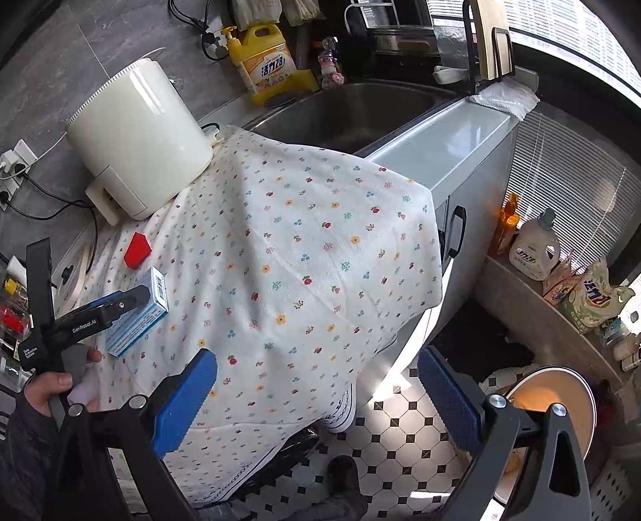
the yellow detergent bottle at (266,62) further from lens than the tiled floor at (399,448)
nope
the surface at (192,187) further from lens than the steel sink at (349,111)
nope
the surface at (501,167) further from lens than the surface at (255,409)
yep
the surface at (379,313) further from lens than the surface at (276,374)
yep
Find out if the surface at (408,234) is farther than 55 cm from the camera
nope
